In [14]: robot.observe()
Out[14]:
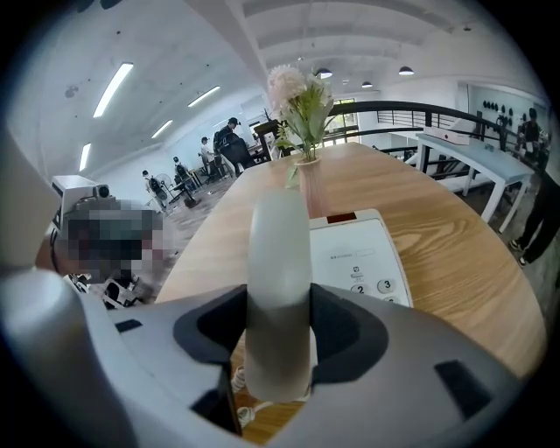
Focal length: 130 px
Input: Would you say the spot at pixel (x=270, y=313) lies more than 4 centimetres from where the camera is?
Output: Yes
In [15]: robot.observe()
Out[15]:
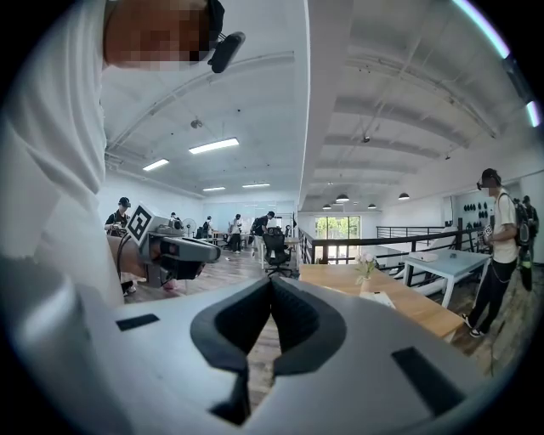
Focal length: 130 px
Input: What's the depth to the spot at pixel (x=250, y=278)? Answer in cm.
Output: Approximately 267.9 centimetres
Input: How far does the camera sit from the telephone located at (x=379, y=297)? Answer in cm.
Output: Approximately 48.9 centimetres
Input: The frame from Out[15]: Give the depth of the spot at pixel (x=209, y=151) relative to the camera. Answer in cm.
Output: Approximately 389.1 centimetres
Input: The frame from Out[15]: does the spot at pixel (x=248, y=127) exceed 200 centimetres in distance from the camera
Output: Yes
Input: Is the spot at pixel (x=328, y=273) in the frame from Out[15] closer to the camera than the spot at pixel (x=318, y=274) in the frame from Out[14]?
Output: No
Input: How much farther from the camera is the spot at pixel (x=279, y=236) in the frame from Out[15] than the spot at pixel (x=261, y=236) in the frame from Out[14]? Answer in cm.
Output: 253.7 centimetres
